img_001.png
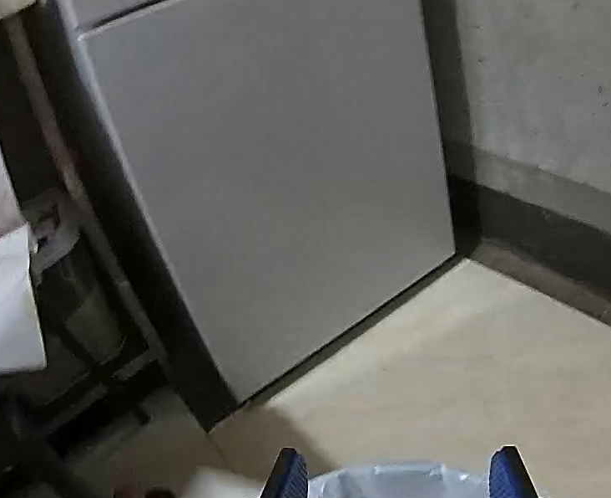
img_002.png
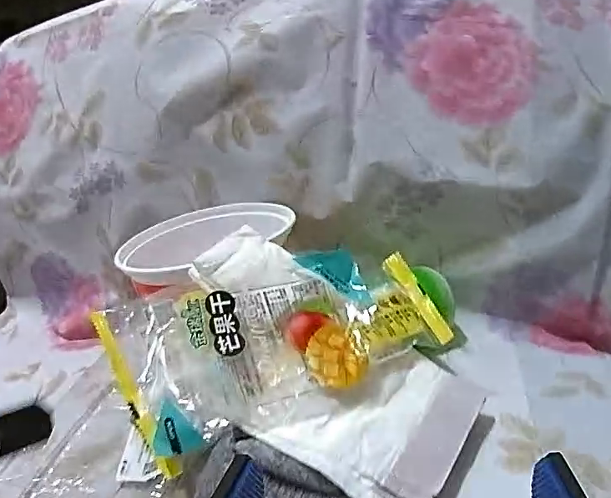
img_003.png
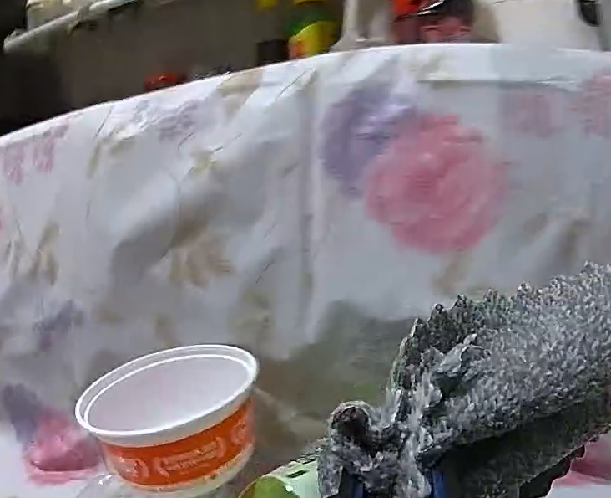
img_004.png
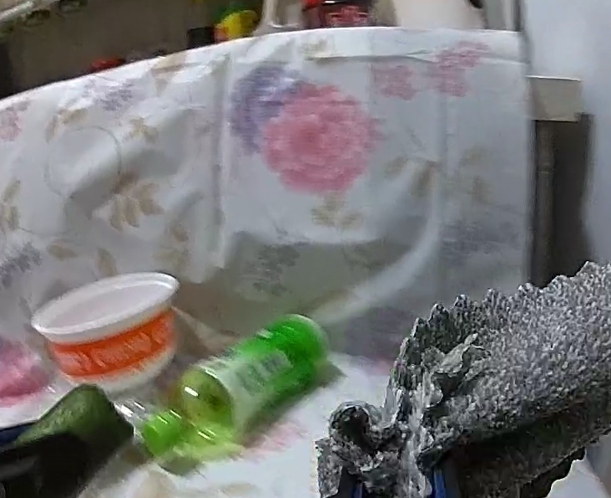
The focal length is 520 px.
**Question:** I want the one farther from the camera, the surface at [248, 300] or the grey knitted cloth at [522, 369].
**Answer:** the surface at [248, 300]

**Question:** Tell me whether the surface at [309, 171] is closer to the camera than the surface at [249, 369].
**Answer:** no

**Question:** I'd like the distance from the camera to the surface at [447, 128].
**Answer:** 47.6cm

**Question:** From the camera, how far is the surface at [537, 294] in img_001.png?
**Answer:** 85.3cm

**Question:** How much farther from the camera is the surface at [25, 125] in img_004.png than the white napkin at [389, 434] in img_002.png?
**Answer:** 27.1cm

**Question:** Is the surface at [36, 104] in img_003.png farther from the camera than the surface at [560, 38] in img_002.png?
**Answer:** yes

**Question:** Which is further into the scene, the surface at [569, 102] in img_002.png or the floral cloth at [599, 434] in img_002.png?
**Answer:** the surface at [569, 102] in img_002.png

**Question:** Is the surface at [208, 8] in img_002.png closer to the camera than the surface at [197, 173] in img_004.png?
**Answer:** yes

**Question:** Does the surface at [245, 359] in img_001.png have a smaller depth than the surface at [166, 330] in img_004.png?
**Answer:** no

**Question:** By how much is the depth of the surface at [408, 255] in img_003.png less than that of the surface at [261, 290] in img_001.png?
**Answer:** 36.5cm

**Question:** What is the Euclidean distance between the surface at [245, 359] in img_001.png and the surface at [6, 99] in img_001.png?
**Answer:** 54.9cm

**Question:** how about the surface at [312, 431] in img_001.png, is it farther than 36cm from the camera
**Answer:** yes

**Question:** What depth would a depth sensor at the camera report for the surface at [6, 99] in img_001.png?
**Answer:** 65.2cm

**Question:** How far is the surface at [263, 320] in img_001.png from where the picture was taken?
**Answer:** 77.3cm

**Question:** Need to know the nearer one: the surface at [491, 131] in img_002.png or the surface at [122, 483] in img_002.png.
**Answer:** the surface at [122, 483] in img_002.png

